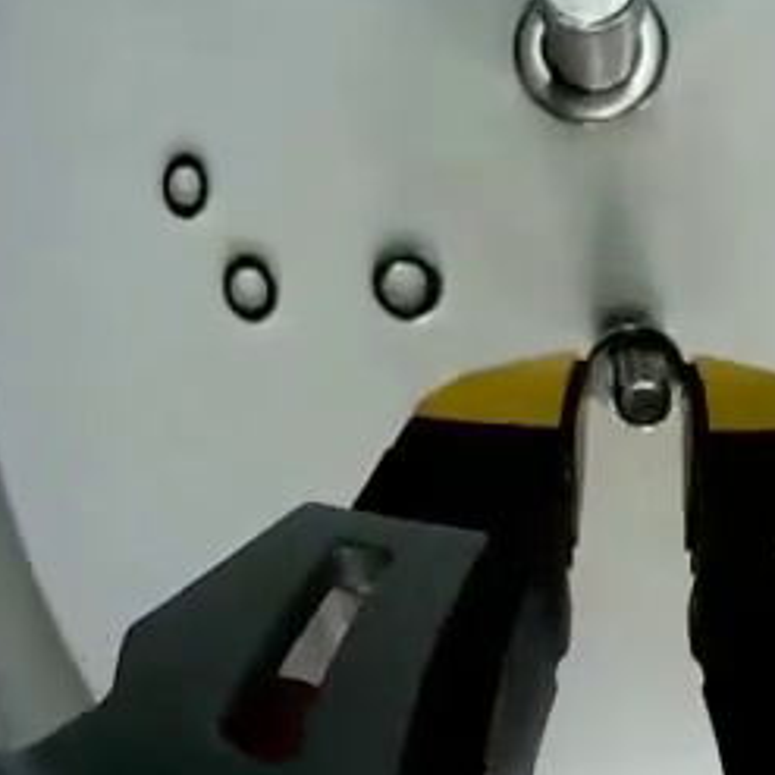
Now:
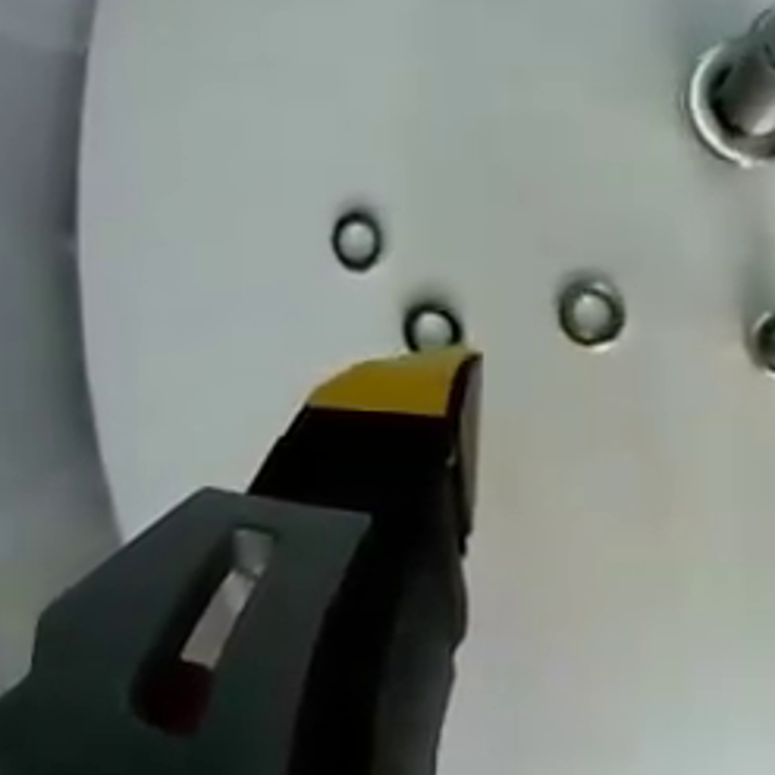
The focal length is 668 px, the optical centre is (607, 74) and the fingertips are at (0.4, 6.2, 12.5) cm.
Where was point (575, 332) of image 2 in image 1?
[389, 302]
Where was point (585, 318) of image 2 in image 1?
[399, 287]
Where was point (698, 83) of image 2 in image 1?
[531, 34]
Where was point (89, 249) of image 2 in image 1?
out of view
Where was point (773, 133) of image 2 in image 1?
[610, 90]
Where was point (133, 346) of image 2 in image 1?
[1, 287]
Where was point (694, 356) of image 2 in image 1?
[523, 336]
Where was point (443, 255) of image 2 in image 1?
[265, 207]
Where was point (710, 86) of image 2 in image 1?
[541, 37]
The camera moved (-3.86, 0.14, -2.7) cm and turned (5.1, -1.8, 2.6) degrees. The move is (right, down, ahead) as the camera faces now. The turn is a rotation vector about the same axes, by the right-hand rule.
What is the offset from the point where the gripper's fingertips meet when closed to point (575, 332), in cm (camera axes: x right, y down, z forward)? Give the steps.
In image 1: (389, 302)
Lens distortion: too large to triangulate
Estimated depth ≈ 18.2 cm
Right of the camera ≈ -0.9 cm
Down from the camera ≈ 7.4 cm
From the fingertips = (right, down, depth) - fingertips = (-0.9, 7.4, 18.2) - (0.4, 6.2, 12.5) = (-1.3, 1.2, 5.7) cm
Between the fingers? no
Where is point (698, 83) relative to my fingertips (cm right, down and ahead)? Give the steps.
In image 1: (531, 34)
Lens distortion: small
Corrected for the turn = (531, 34) rotated by (-5.1, 1.8, -2.6) degrees = (552, 97)
Disparity in x = 552 - 698 = -146 px
Pixels from centre = 552 - 607 = -55 px
Depth = (focal length · move right - pixels from centre · move ahead) / disparity = (668 · (-3.86) - (-55) · (-2.7)) / (-146) = (-2578.48 - 148.5) / (-146) = -2726.98 / (-146) = 18.7 cm
Right of the camera = (x - centre x) · depth / focal length = (698 - 607) · 18.7 / 668 = 2.5 cm
Down from the camera = (y - centre y) · depth / focal length = (83 - 74) · 18.7 / 668 = 0.3 cm
From the fingertips = (right, down, depth) - fingertips = (2.5, 0.3, 18.7) - (0.4, 6.2, 12.5) = (2.1, -5.9, 6.2) cm
Between the fingers? no
